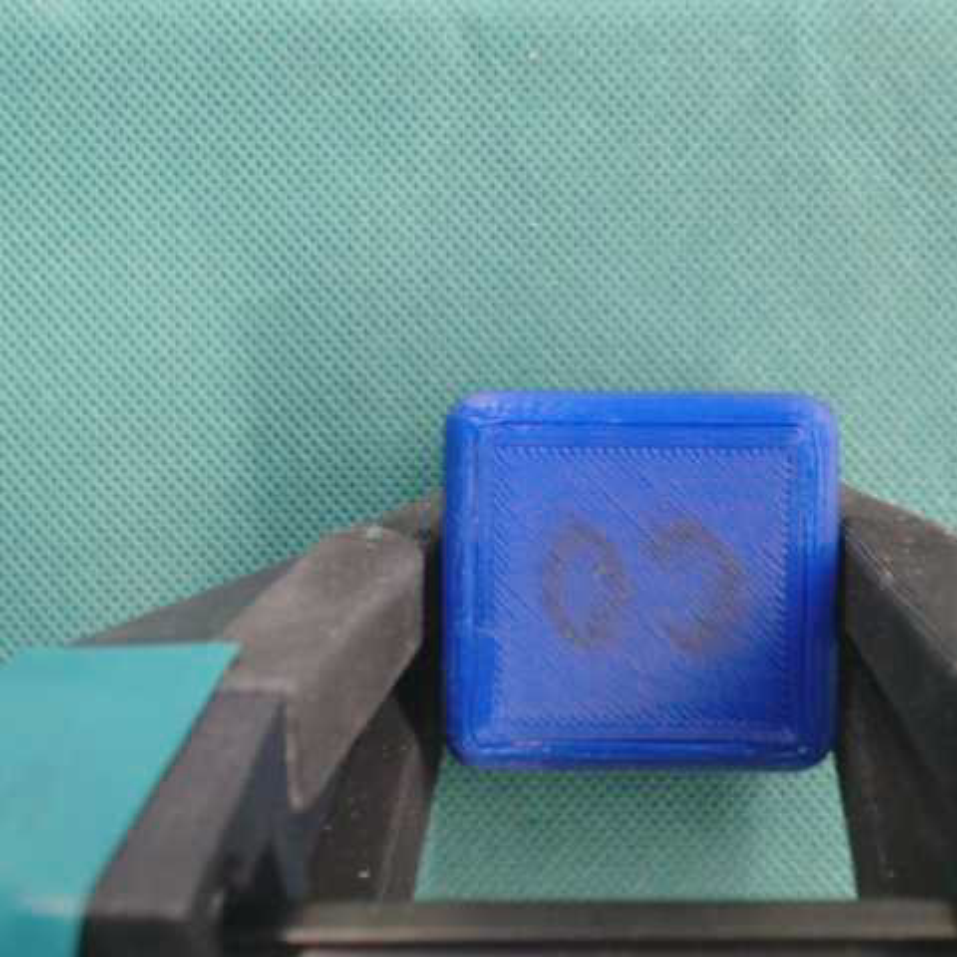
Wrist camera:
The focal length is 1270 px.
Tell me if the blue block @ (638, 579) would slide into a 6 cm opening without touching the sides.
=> yep
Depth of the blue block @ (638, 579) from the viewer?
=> about 12.7 cm
